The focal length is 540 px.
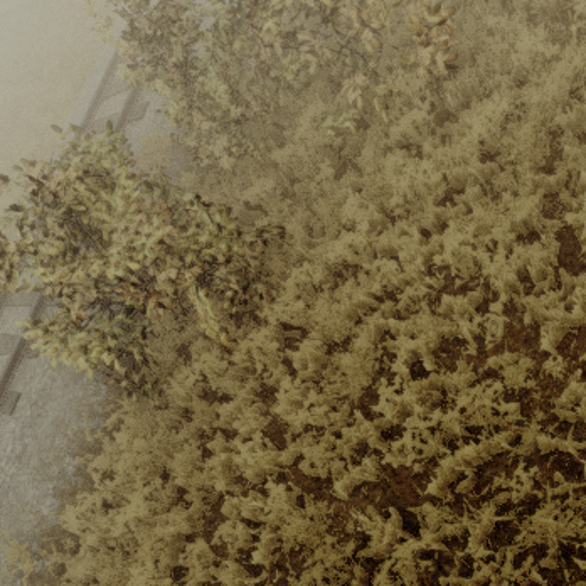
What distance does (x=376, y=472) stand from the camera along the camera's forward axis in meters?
5.54

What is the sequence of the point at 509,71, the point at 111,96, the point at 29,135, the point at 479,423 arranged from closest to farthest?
the point at 479,423 < the point at 509,71 < the point at 111,96 < the point at 29,135

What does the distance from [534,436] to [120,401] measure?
218 inches

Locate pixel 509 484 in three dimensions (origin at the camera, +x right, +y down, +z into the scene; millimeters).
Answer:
(1871, 1674, 4537)

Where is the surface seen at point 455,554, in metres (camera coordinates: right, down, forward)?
(1.51, 2.45, 4.78)

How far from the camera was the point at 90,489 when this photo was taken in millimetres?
7681

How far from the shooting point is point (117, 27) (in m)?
15.0

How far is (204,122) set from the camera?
26.5 ft

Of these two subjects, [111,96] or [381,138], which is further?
[111,96]

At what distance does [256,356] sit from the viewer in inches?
263

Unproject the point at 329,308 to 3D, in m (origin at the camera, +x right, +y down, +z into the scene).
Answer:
(0.44, 0.24, 6.64)

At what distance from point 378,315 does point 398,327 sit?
307 mm

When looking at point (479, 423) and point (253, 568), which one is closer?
point (479, 423)

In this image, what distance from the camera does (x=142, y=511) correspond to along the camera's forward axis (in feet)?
21.0

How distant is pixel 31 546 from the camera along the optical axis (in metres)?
7.37

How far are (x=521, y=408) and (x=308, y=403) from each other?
219cm

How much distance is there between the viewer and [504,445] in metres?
4.73

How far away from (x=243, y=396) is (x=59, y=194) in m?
3.20

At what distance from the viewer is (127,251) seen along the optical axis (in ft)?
19.4

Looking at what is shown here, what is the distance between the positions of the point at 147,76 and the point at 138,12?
2.63 feet

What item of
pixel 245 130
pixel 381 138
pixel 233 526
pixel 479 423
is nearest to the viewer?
pixel 479 423

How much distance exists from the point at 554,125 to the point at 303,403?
399cm

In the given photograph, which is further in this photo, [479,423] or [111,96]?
[111,96]
